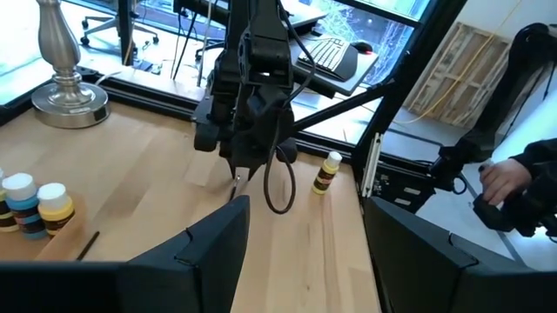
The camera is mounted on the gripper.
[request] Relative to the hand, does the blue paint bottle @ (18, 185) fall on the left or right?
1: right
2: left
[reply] 2
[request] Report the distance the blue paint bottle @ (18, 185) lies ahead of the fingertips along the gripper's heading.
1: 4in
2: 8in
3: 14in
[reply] 2
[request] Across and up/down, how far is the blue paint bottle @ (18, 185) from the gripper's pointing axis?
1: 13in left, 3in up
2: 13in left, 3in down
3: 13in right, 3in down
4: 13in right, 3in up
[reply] 2
